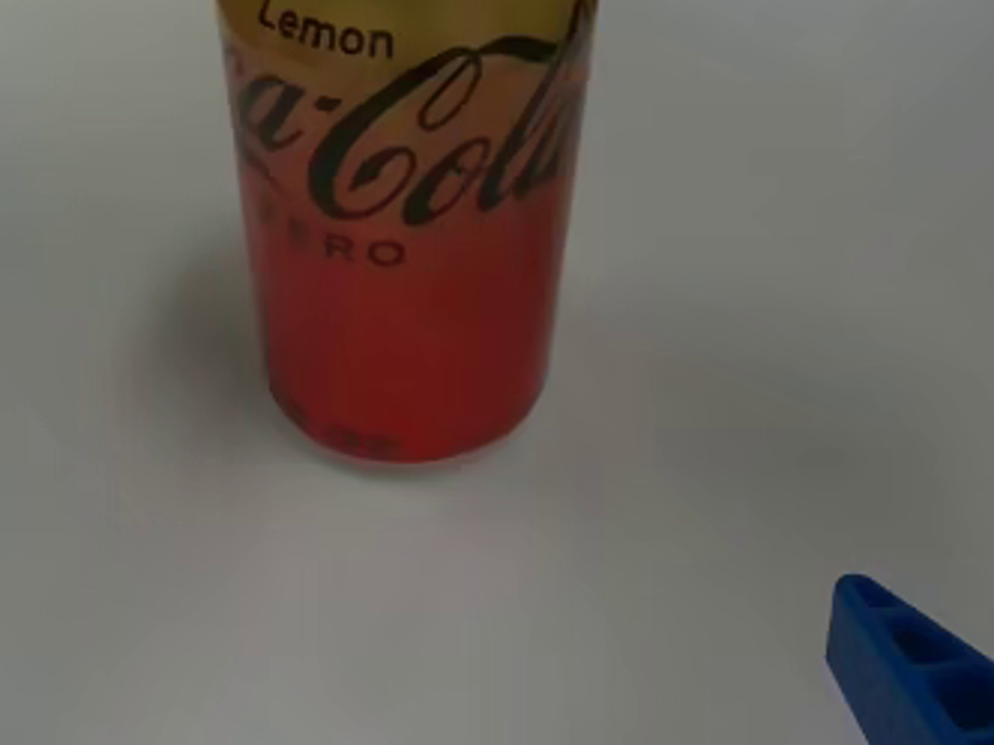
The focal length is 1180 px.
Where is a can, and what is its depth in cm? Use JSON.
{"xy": [405, 49], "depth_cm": 17.8}
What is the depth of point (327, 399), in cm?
24.2
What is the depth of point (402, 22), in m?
0.176
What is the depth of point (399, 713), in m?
0.216
